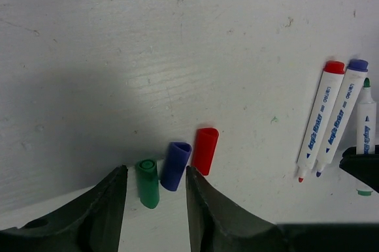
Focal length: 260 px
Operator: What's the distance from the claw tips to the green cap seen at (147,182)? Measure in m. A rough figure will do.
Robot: About 0.01 m.
